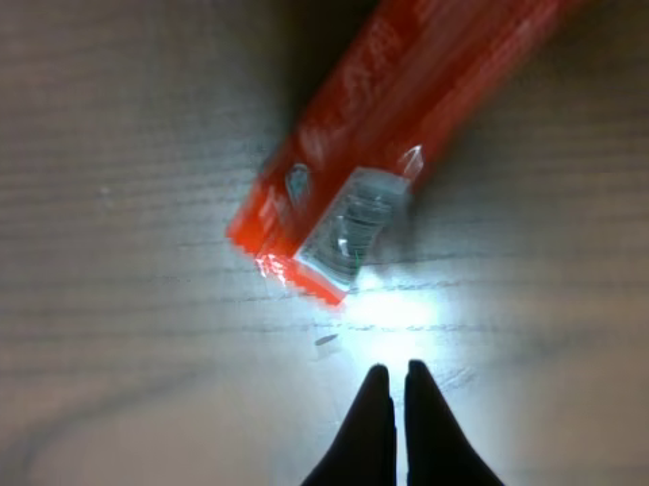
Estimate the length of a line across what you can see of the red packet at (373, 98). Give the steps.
Actual size ≈ 2.8 cm
Edges: (335, 69), (439, 151)
Apparent size = sqrt((439 - 335)^2 + (151 - 69)^2) = 132 px
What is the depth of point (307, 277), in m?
0.10
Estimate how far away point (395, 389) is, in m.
0.13
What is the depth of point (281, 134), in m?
0.10
